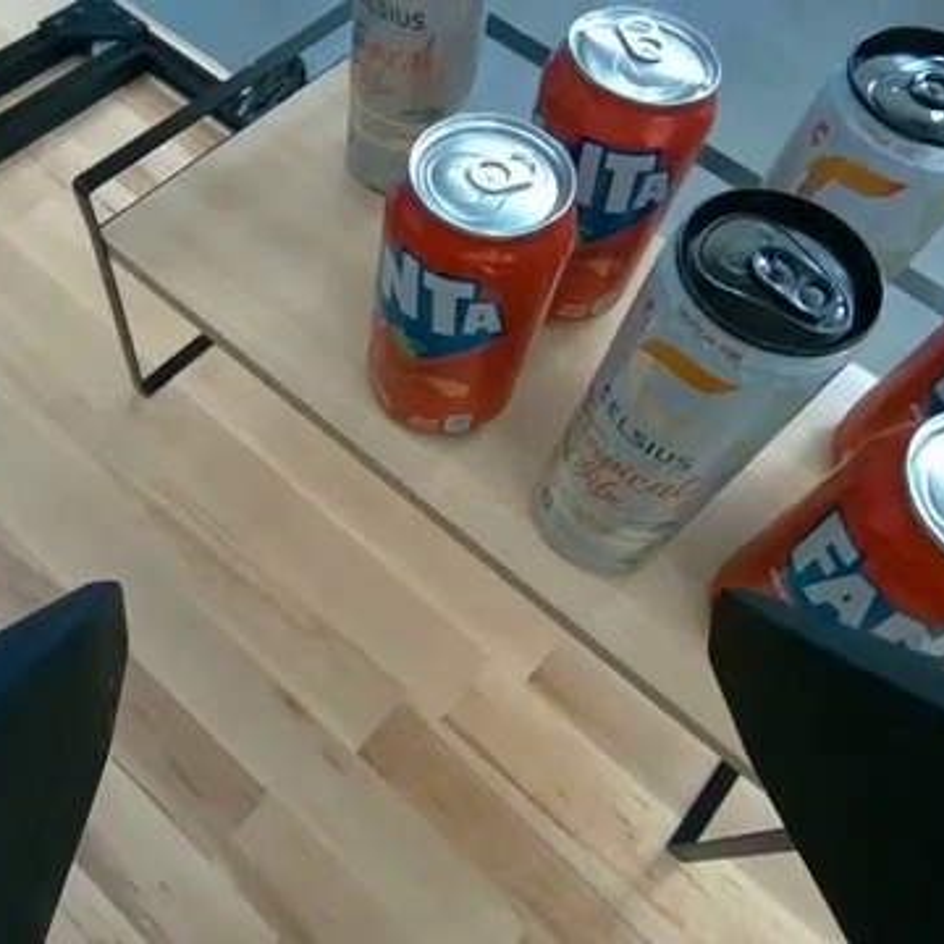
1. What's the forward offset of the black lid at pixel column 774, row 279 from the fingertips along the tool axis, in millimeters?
126 millimeters
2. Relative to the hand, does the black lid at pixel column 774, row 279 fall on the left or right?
right
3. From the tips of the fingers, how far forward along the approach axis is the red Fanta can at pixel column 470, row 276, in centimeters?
18.3 centimeters
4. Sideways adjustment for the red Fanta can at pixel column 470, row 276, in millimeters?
right 25 millimeters
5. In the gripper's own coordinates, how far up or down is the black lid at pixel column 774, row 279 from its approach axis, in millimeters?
up 26 millimeters
